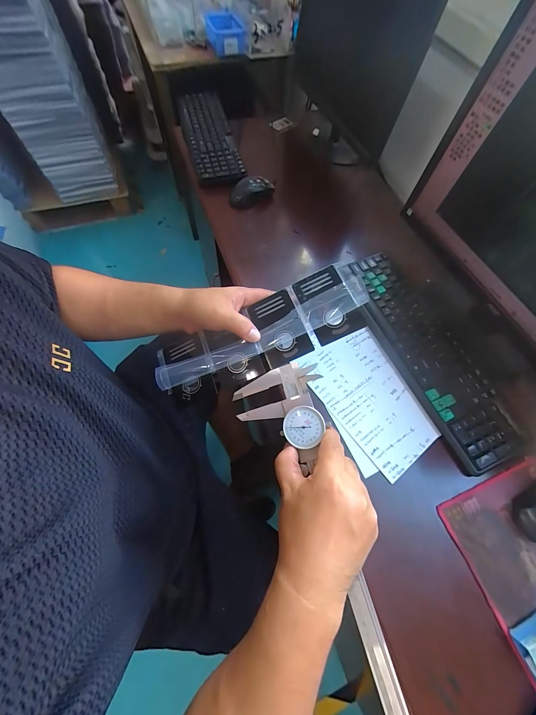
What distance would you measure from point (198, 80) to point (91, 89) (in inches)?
43.83

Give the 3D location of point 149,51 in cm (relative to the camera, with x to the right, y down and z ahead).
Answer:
(-35.6, -92.1, 81.4)

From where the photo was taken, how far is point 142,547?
30.0cm

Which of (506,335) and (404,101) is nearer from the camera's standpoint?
(506,335)

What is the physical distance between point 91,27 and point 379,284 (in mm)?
2468

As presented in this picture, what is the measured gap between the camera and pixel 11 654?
145mm

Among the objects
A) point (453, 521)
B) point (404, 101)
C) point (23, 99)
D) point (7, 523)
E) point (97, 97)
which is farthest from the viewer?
point (97, 97)

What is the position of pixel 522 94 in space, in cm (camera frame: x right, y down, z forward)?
(33.3, -34.5, 35.4)

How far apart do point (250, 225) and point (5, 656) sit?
2.150 feet

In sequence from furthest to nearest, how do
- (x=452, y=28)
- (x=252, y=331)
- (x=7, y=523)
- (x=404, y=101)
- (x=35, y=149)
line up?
(x=35, y=149) → (x=404, y=101) → (x=452, y=28) → (x=252, y=331) → (x=7, y=523)

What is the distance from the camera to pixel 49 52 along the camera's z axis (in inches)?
36.41

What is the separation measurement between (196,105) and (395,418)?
971 millimetres

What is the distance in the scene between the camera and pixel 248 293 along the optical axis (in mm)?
346

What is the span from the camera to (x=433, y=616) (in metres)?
0.393

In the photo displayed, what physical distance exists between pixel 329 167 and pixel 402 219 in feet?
1.100

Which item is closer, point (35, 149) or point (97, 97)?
point (35, 149)

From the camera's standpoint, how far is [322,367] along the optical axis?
19.09 inches

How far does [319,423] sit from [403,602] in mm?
367

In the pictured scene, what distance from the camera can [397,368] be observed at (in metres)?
0.488

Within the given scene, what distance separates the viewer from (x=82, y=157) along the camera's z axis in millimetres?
1178

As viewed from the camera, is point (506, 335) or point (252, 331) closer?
point (252, 331)

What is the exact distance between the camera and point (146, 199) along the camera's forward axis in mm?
1500

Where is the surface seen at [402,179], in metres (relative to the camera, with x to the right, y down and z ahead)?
(0.413, -0.546, 0.833)
